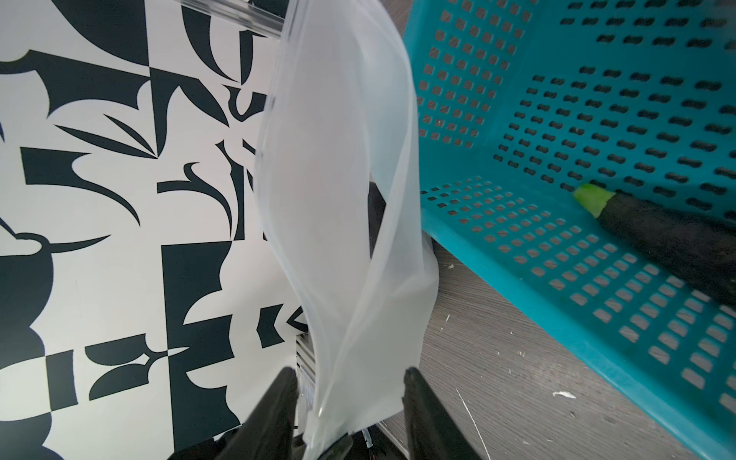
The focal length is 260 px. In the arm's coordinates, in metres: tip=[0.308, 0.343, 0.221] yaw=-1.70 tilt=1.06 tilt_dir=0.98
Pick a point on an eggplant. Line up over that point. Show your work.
Eggplant: at (650, 227)
Spot straight below the gripper: (575, 293)
Offset right in the picture ≈ 0.040 m
Offset up in the picture ≈ 0.052 m
Picture right, in the arm's axes = (cos(yaw), sin(yaw)) = (cos(-1.70), sin(-1.70)) = (-0.129, -0.992)
Picture up, in the arm's axes = (-sin(yaw), cos(yaw)) = (0.992, -0.129)
Move = offset right * picture right + offset up * picture up = 0.040 * (-0.129, -0.992) + 0.052 * (0.992, -0.129) = (0.046, -0.046) m
New position = tip + move = (0.308, 0.343) + (0.046, -0.046) = (0.354, 0.297) m
Length of the move = sqrt(0.046^2 + (-0.046)^2) = 0.065 m
Lined up already (within 0.02 m)? 0.065 >= 0.02, so no
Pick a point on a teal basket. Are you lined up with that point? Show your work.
Teal basket: at (565, 94)
Spot straight below the gripper: (575, 293)
Offset right in the picture ≈ -0.012 m
Offset up in the picture ≈ 0.145 m
Picture right, in the arm's axes = (cos(yaw), sin(yaw)) = (cos(-1.70), sin(-1.70)) = (-0.129, -0.992)
Picture up, in the arm's axes = (-sin(yaw), cos(yaw)) = (0.992, -0.129)
Move = offset right * picture right + offset up * picture up = -0.012 * (-0.129, -0.992) + 0.145 * (0.992, -0.129) = (0.145, -0.007) m
New position = tip + move = (0.308, 0.343) + (0.145, -0.007) = (0.453, 0.336) m
Length of the move = sqrt(0.145^2 + (-0.007)^2) = 0.145 m
Lined up (within 0.02 m)? 0.145 >= 0.02, so no
